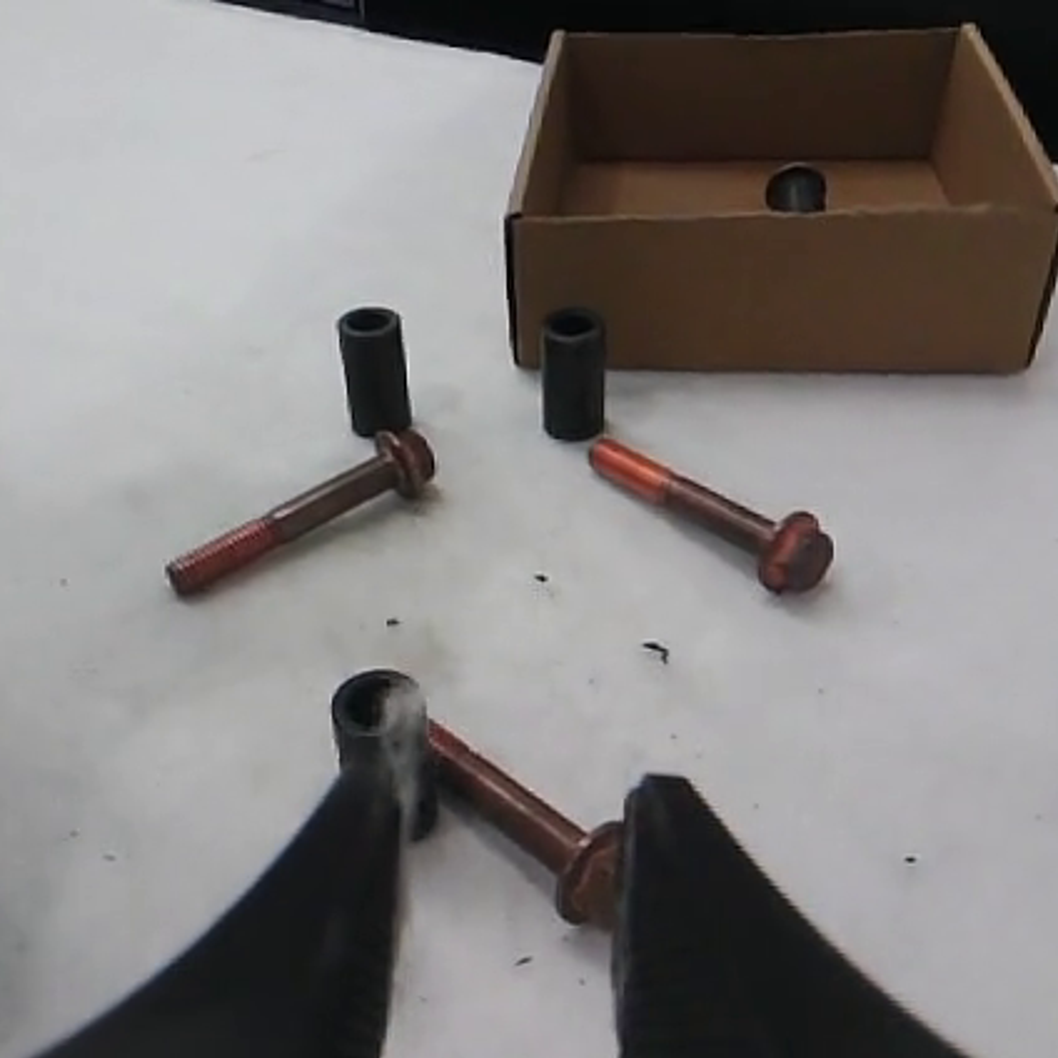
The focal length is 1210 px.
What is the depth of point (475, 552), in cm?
29.6
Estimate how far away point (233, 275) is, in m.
0.410
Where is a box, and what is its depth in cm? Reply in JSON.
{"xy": [642, 223], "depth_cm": 33.3}
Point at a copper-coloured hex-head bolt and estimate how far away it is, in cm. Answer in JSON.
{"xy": [402, 462], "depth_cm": 30.7}
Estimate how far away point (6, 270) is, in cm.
41.9
